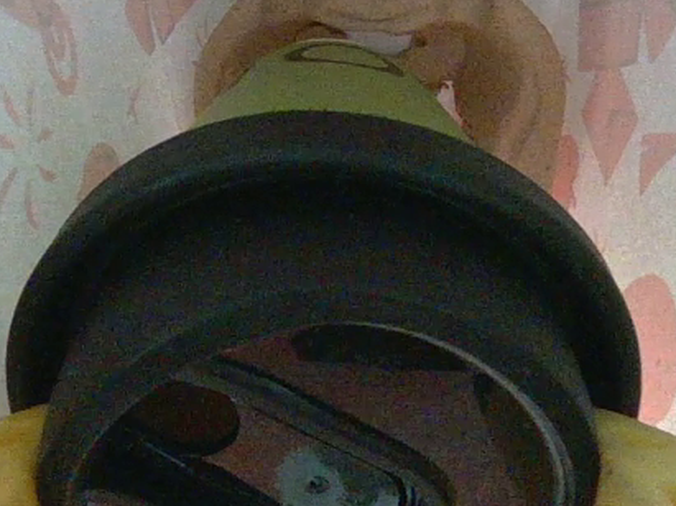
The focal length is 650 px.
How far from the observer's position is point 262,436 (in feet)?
0.260

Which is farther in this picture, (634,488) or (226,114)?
(226,114)

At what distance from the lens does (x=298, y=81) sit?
0.378ft

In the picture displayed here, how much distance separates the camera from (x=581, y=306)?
0.082 meters

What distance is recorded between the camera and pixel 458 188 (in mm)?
73

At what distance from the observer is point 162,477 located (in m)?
0.081

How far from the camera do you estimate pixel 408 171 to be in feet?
0.237

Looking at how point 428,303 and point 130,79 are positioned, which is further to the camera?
point 130,79

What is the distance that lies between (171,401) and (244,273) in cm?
2.1

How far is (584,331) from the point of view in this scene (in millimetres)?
85

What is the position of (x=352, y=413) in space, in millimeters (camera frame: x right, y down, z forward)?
(2, 18, 76)

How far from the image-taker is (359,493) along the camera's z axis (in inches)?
3.35

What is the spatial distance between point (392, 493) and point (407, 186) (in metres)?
0.040

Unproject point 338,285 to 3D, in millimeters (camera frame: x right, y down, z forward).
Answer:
(0, 3, 64)

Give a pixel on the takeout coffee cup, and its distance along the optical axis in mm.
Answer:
[316,91], 108 mm

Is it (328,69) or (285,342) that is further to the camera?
(328,69)

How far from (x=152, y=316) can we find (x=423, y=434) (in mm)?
34

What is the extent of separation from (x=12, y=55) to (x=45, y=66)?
11mm
